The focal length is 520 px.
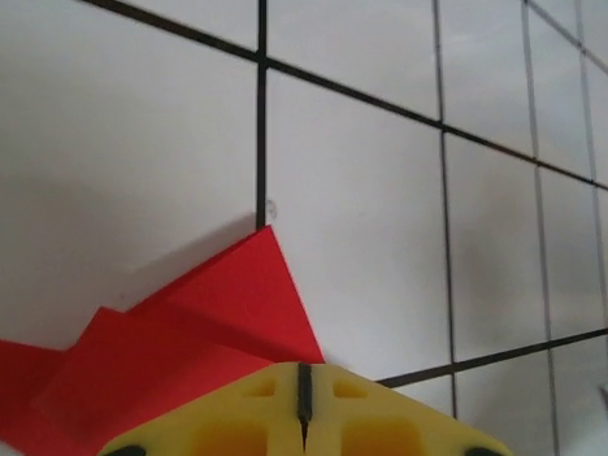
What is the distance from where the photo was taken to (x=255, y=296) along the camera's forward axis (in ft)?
0.460

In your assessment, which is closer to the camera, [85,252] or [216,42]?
[85,252]

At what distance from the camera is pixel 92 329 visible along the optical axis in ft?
0.360

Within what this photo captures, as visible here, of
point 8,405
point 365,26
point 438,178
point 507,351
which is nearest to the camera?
point 8,405

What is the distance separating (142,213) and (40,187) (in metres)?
0.023

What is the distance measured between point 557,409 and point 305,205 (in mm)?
209

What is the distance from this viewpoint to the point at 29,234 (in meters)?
0.103

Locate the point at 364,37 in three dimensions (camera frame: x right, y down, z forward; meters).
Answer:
(0.022, -0.070, 0.186)

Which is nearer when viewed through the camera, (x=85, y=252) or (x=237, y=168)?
(x=85, y=252)

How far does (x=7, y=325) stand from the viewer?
0.324 ft

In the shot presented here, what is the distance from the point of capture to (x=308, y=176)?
0.524 ft

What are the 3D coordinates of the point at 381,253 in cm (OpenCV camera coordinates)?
(2.7, 0.9, 18.2)

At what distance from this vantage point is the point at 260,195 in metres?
0.146

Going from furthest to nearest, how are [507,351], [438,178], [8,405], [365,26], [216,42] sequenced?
[507,351] > [438,178] > [365,26] > [216,42] > [8,405]

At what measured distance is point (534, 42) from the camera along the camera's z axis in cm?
30.4

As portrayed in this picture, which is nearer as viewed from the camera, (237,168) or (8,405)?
(8,405)

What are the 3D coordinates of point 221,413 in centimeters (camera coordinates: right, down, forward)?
(-1.2, 2.6, 7.4)

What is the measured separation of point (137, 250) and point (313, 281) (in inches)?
2.29

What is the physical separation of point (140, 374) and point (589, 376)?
11.68 inches

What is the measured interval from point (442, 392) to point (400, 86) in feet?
0.395

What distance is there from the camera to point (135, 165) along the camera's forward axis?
0.393 ft

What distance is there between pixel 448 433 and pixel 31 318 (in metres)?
0.081

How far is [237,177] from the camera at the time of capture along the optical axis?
140 millimetres
